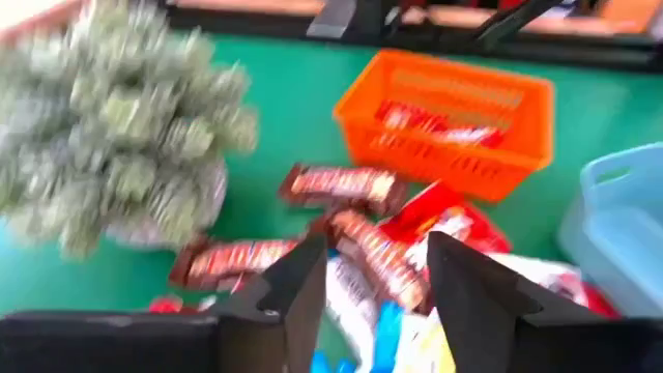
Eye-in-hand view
1. Does the spot at <70, 77> lie farther from the camera than the orange tray located at <455, 114>?
No.
2. The spot at <381, 305> is how far from the camera? In inches, please.
Approximately 7.6 inches.
3. Estimate depth: the spot at <53, 22>. In inches, please.
Approximately 19.4 inches.
4. Would you say the spot at <143, 128> sits under 8 inches away from the camera?
Yes.
5. Need depth of the spot at <566, 241> from the camera. In inches, please.
Approximately 8.7 inches.
